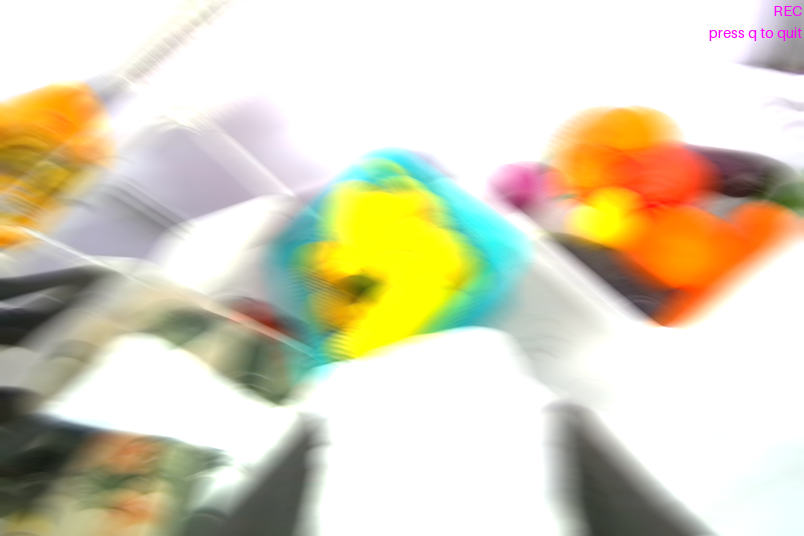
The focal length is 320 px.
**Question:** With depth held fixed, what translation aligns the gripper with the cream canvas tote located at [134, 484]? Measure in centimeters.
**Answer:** Left: 25.7cm; down: 21.0cm

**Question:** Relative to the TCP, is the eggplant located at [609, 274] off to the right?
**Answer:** Yep

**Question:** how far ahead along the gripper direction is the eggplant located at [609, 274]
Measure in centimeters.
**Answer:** Approx. 21.2cm

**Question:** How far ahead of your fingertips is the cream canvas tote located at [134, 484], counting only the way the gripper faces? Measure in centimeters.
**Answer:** Approx. 9.8cm

